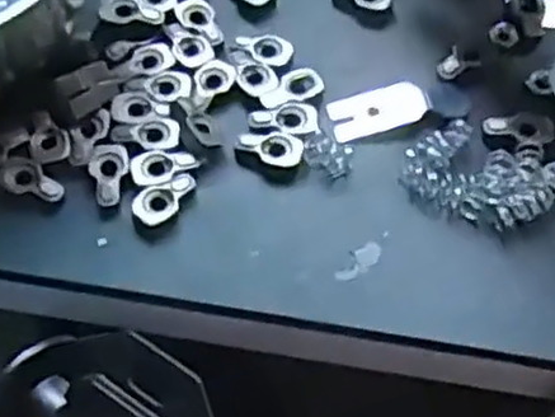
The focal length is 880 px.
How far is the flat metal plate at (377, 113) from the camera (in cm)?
40.0
